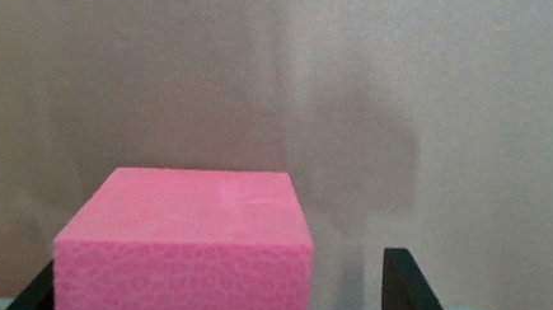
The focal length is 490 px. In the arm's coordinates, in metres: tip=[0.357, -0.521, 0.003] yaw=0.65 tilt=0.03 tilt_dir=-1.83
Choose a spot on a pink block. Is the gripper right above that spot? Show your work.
Pink block: at (182, 266)
Spot straight below the gripper: (238, 272)
Gap right in the picture ≈ -0.008 m
Gap up in the picture ≈ 0.026 m
Picture right, in the arm's axes = (cos(yaw), sin(yaw)) = (cos(0.65), sin(0.65)) = (0.796, 0.605)
Picture up, in the arm's axes = (-sin(yaw), cos(yaw)) = (-0.605, 0.796)
Move = gap right · picture right + gap up · picture up = -0.008 · (0.796, 0.605) + 0.026 · (-0.605, 0.796) = (-0.022, 0.016) m
Target = tip + move = (0.357, -0.521) + (-0.022, 0.016) = (0.335, -0.505) m
Distance to move = √((-0.022)² + 0.016²) = 0.027 m
Lined up (within 0.02 m)? 0.027 ≥ 0.02, so no
